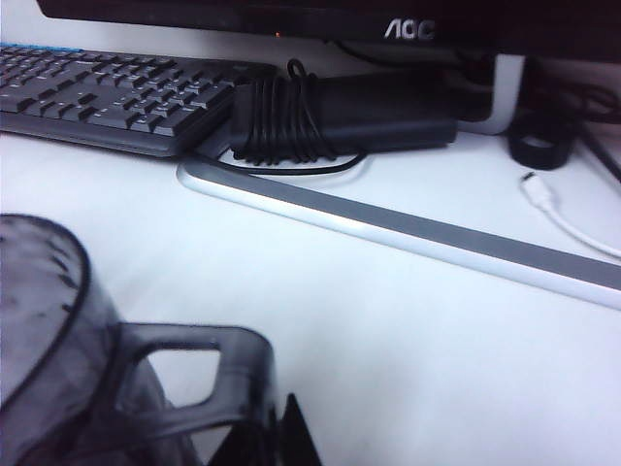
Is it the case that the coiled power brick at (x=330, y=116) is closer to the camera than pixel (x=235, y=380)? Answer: no
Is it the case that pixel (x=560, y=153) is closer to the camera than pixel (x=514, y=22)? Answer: no
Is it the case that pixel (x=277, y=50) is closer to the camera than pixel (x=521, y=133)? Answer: no
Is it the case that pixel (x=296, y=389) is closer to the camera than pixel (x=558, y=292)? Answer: yes
